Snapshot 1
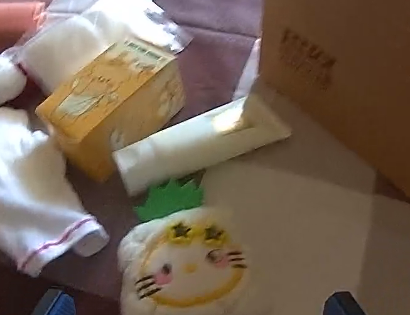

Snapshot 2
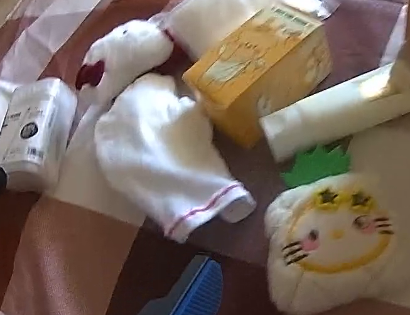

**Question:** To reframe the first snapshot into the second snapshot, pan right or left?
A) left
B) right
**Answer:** A)

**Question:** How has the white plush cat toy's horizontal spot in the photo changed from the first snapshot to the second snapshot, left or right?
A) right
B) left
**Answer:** A)

